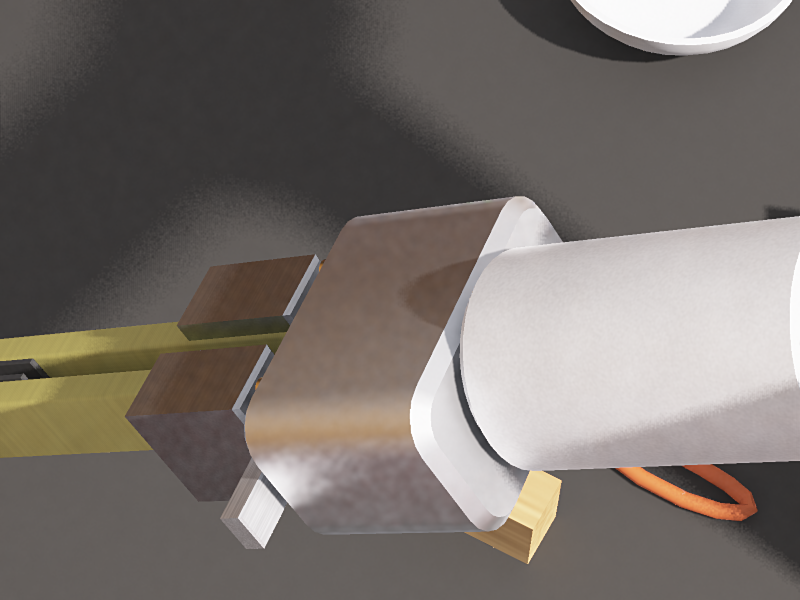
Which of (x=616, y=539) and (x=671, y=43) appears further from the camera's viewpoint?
(x=671, y=43)

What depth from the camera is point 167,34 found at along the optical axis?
88.5 cm

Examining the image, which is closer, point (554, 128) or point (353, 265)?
point (353, 265)

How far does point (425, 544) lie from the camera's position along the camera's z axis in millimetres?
774

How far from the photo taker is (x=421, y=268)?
0.475m

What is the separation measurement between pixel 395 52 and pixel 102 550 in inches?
9.13

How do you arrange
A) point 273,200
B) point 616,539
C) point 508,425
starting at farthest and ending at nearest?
point 273,200, point 616,539, point 508,425

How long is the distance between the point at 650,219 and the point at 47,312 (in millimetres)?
221

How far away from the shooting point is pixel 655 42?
849 mm

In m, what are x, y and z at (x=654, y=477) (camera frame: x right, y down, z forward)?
(0.086, 0.060, 0.783)

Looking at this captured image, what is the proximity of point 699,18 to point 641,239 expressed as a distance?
462mm

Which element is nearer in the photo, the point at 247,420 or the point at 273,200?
the point at 247,420

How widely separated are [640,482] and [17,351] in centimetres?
28.9

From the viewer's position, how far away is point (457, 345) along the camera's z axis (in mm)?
455

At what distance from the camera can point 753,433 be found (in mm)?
420

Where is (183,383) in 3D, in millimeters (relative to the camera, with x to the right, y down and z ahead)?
(-47, 18, 500)

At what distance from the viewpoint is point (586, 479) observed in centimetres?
78.8

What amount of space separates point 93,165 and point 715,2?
0.812ft

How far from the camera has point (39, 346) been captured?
21.79 inches

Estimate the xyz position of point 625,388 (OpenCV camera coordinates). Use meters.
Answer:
(0.042, 0.016, 0.429)

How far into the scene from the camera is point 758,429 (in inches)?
16.48

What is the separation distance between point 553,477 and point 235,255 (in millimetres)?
152

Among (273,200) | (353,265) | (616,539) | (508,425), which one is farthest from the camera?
(273,200)
